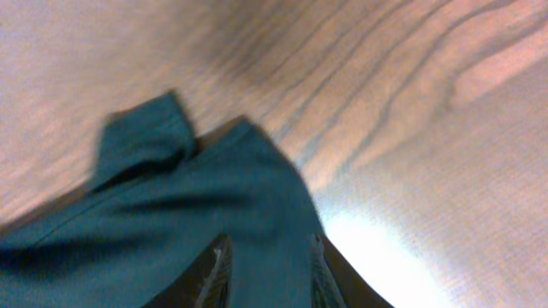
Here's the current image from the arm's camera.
Q1. Distance the end effector must still advance to come level with the dark fabric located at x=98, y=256?
A1. 70 mm

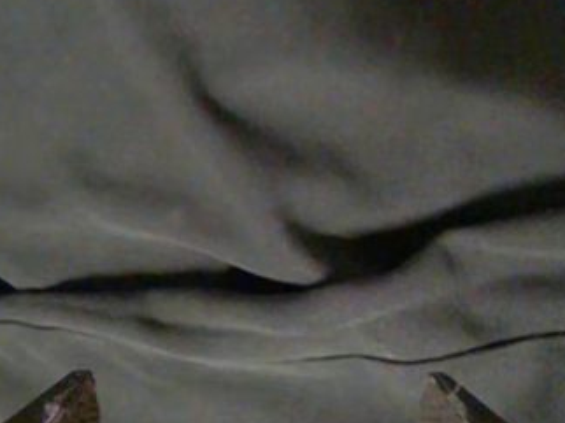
Q2. Distance the end effector must still advance to come level with the dark fabric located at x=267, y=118?
A2. 107 mm

